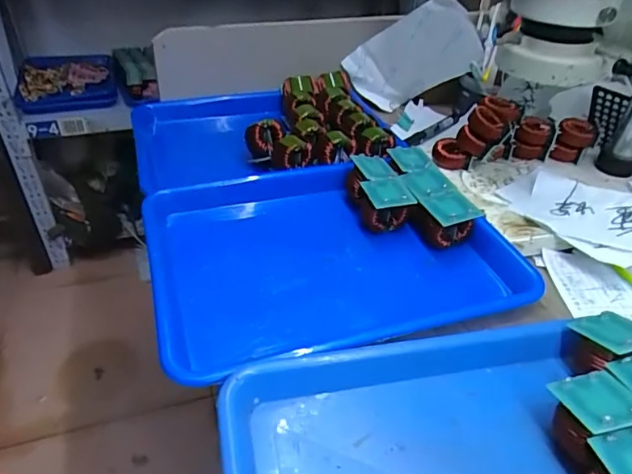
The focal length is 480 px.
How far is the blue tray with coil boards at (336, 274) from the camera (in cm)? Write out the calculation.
Opposite edges: (156, 337), (542, 276)
True size ≈ 38.3 cm
Apparent size = √((542 - 156)² + (337 - 276)²) = 391 px
Depth = focal length · true size / apparent size = 480 · 38.3 / 391 = 47.0 cm
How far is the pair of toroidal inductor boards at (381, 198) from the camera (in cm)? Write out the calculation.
Opposite edges: (378, 156), (378, 232)
True size ≈ 8.2 cm
Apparent size = 232 - 156 = 76 px
Depth = focal length · true size / apparent size = 480 · 8.2 / 76 = 51.8 cm
